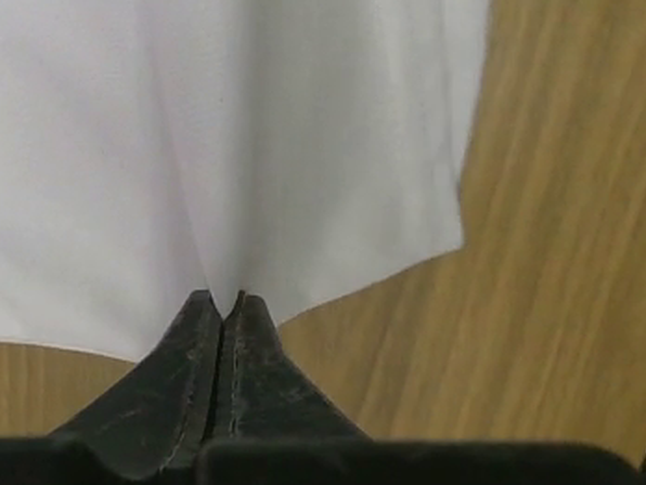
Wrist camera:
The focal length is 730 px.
distance the cloth seen at (32, 49) to the point at (346, 65): 75 mm
the point at (145, 93) depth (from camera): 172 mm
the cloth seen at (32, 49) observed depth: 166 mm
the point at (216, 129) camera depth: 168 mm
